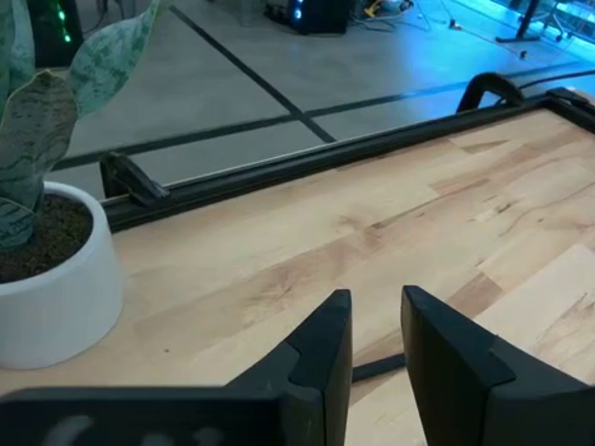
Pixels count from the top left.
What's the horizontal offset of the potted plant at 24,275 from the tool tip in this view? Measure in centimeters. 17.9 centimeters to the left
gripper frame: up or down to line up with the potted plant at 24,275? down
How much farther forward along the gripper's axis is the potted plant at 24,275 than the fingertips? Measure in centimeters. roughly 10.2 centimeters
